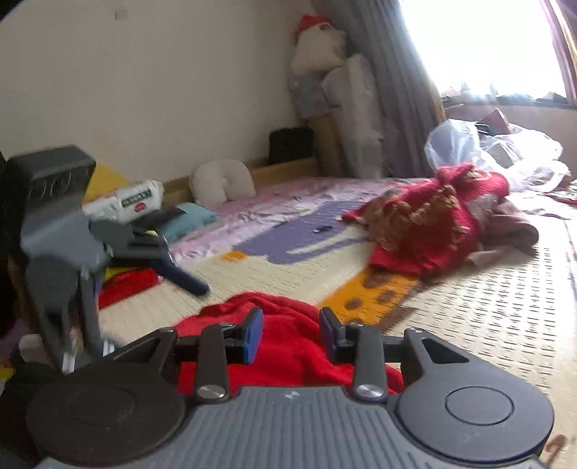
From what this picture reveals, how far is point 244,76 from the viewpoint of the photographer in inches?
65.05

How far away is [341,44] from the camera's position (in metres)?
1.663

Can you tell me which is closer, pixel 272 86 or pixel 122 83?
pixel 122 83

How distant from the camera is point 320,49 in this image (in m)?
1.667

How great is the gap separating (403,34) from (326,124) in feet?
3.114

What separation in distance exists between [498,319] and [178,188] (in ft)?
4.876

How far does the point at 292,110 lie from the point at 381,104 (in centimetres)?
71.9

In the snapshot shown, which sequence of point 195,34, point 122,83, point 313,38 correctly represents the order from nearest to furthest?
point 122,83, point 195,34, point 313,38

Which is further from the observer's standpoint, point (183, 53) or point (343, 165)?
point (343, 165)

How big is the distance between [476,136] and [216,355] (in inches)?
54.41

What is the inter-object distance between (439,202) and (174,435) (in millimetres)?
537

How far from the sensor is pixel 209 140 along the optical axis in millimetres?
1562

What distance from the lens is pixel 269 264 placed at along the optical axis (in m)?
0.590

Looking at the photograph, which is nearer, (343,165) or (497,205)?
(497,205)

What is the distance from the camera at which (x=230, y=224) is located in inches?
41.46

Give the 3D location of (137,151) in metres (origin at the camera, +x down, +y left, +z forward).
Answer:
(-0.552, 0.873, 1.274)

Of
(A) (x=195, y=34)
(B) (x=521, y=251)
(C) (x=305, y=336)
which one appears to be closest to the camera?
(C) (x=305, y=336)

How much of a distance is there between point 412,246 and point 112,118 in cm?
159.2

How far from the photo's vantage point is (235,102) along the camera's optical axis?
1643mm

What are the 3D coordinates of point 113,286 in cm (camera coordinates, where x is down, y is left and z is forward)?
(8.9, 42.4, 53.6)

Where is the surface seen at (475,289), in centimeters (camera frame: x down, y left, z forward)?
(5.8, -26.5, 31.9)

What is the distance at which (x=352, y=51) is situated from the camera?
66.24 inches

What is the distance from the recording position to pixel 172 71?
131.8 centimetres
